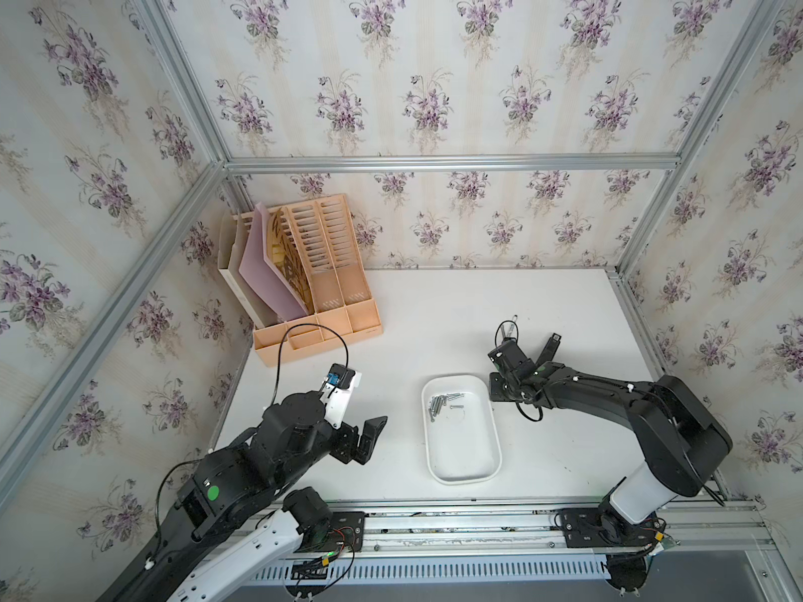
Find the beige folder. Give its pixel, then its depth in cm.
(234, 230), 88.6 cm
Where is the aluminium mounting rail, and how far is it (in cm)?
(429, 532), 75.8 cm
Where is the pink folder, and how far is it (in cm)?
(252, 263), 83.9 cm
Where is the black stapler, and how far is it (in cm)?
(554, 341), 101.2 cm
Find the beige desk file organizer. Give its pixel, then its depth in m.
(316, 242), 1.112 m
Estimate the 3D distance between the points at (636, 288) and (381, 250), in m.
0.862
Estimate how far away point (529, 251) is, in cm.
122.7
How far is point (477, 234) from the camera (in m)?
1.174
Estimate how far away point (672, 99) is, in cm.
87.4
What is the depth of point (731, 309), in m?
0.864
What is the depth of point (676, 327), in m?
1.043
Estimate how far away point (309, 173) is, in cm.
102.4
